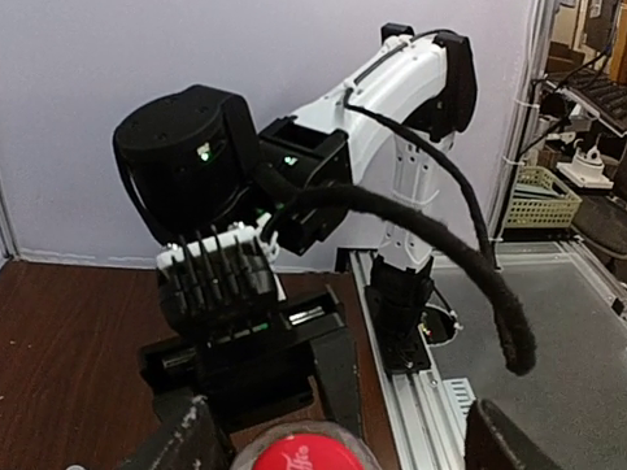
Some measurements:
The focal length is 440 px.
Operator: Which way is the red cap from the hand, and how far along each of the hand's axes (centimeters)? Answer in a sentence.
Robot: You'd move 0.8 centimetres to the left, 0.7 centimetres down and 0.7 centimetres back.
